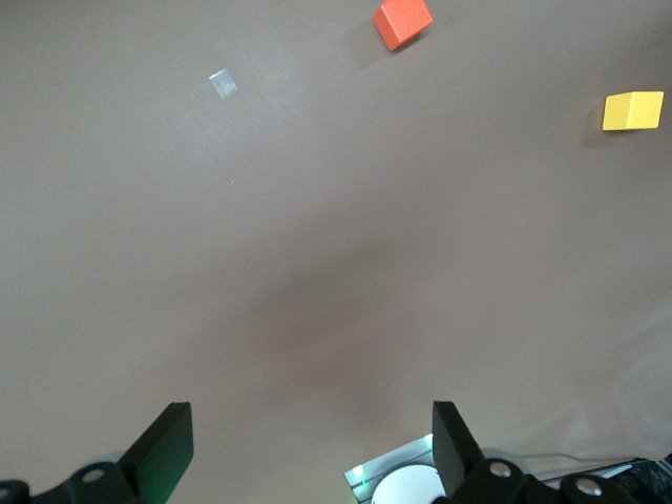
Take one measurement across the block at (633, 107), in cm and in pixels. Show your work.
True size ≈ 5.1 cm
Edges: (633, 91), (633, 129)
Apparent size = 129 − 91 = 38 px
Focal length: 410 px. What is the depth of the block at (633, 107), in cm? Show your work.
Distance from the camera = focal length × true size / apparent size = 410 × 5.1 / 38 = 55.0 cm
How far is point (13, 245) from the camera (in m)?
0.537
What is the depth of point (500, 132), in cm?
59.5
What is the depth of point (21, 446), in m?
0.607
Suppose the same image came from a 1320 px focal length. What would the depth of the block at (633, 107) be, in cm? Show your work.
Distance from the camera = focal length × true size / apparent size = 1320 × 5.1 / 38 = 177.2 cm
